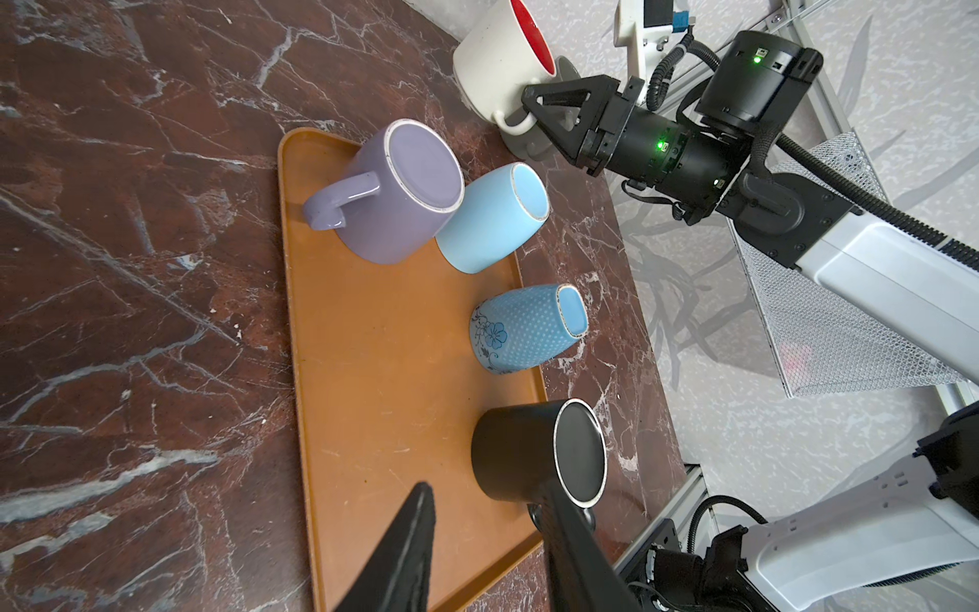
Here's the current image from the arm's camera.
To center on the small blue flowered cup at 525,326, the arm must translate right.
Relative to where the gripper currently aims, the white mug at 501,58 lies 1.8 cm right and 13.8 cm up.
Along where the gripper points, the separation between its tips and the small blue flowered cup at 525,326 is 21.9 cm.
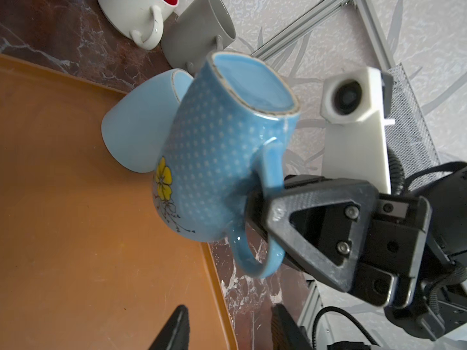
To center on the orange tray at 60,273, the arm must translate left.
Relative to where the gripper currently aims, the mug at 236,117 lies 0.4 cm right and 7.1 cm up.
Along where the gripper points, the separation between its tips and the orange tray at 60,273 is 7.4 cm.
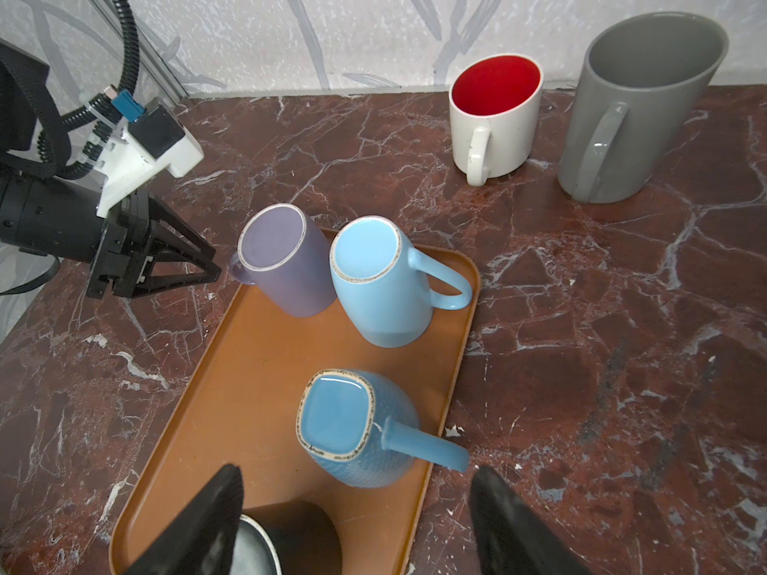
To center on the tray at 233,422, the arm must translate left.
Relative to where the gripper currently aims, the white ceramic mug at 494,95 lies 16.0 cm right and 10.7 cm up.
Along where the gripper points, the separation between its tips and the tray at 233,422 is 18.7 cm.
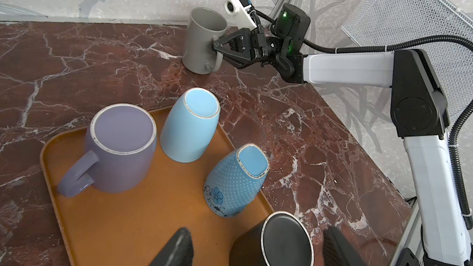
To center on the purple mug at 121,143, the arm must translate left.
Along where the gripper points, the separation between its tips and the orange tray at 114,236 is 14.2 cm.
